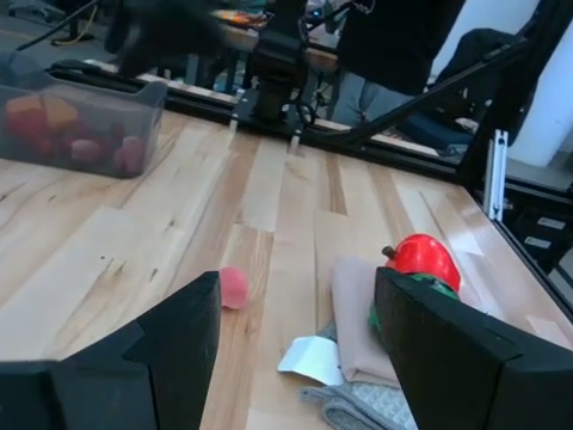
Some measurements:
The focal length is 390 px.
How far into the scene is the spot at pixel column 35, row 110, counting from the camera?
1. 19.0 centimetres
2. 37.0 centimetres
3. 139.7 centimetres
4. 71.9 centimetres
2
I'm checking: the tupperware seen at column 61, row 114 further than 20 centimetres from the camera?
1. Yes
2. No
1
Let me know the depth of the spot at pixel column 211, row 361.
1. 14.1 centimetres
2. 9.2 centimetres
2
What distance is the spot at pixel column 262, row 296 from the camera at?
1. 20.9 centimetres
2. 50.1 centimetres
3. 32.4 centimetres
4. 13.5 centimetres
3
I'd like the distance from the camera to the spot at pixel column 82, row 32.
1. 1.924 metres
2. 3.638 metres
2
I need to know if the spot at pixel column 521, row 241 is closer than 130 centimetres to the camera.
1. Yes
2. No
1
